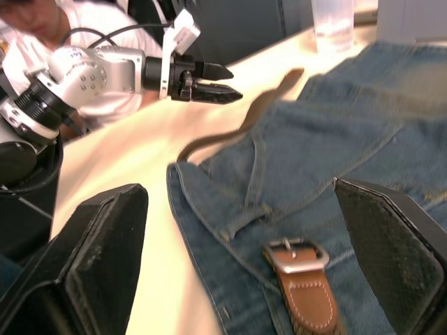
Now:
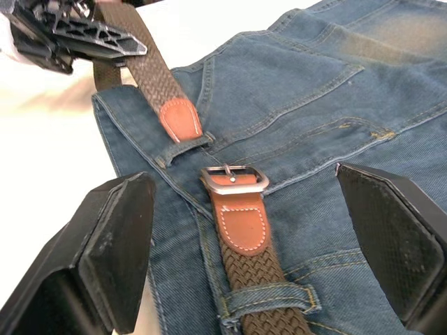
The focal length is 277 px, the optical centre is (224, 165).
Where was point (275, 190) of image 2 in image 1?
[335, 264]
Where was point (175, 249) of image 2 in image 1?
[251, 323]
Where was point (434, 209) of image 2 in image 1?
on the gripper
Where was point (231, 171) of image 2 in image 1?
[291, 246]
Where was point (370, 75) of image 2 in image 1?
[413, 131]
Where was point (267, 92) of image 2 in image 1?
[314, 159]
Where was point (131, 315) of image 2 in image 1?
on the gripper
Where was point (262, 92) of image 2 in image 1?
[309, 160]
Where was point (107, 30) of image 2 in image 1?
moved
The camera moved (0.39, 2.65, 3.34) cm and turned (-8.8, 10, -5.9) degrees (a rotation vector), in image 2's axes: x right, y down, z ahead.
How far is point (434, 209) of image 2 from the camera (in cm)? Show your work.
Match in image 1: it moves with the camera, so can't triangulate
Depth by eye ≈ 6.4 cm
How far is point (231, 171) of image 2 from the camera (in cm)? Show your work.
Match in image 1: (291, 246)
Lens distortion: small
With the camera's turn undone = (291, 246) rotated by (8.8, -10, 5.9) degrees = (234, 204)
Disparity in y = 204 - 171 = 33 px
Pixels from centre = 204 - 165 = 39 px
Depth = (focal length * move down - pixels from centre * move ahead) / disparity = (277 * 2.65 - 39 * 3.34) / 33 = (734.05 - 130.26) / 33 = 603.79 / 33 = 18.3 cm
